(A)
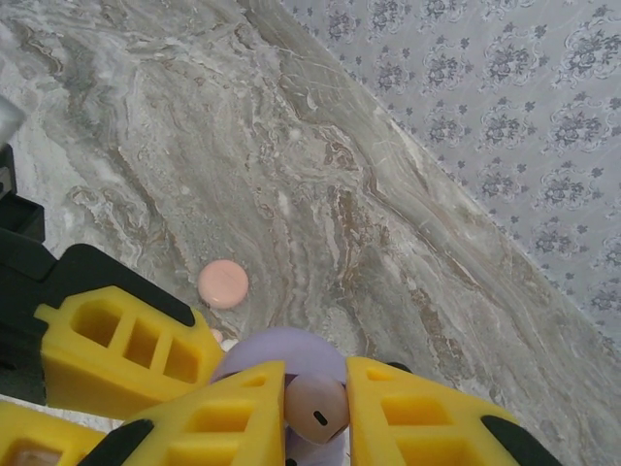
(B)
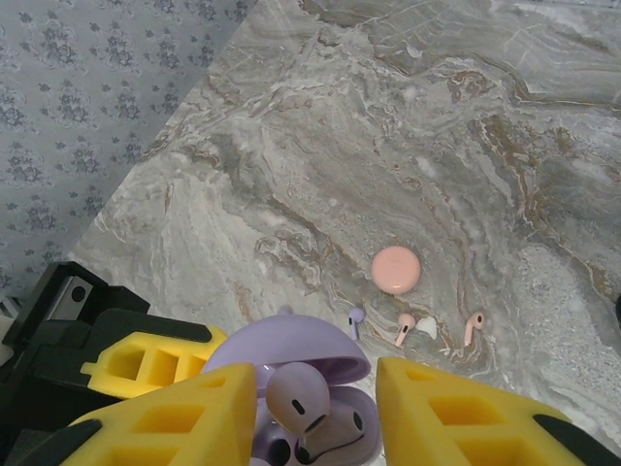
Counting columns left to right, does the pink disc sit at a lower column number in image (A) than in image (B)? yes
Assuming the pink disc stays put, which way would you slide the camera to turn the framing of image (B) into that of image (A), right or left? right
